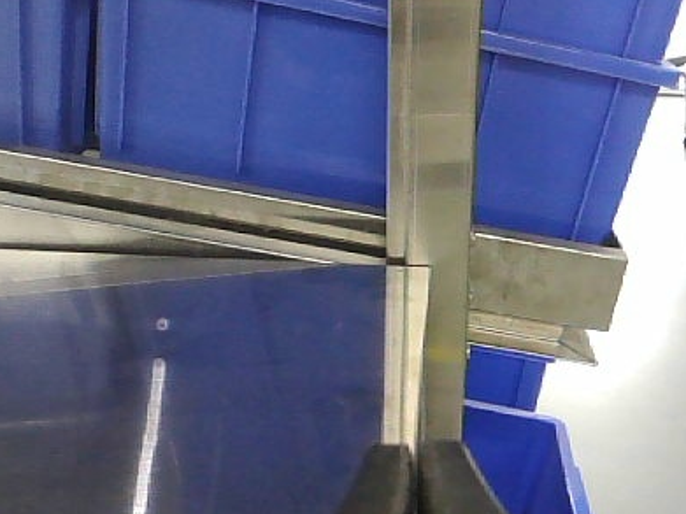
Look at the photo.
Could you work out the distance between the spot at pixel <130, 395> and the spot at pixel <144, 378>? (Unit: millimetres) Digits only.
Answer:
19
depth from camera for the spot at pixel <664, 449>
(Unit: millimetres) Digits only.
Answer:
1851
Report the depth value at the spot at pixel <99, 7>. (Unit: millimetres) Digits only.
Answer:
750
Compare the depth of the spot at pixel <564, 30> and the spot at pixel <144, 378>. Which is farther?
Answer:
spot at pixel <564, 30>
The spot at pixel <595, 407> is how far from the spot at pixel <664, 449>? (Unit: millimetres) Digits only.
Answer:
208
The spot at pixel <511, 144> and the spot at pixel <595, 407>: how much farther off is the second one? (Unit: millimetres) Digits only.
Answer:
1298
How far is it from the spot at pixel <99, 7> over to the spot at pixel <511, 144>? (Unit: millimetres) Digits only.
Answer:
360
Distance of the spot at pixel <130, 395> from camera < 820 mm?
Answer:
Yep
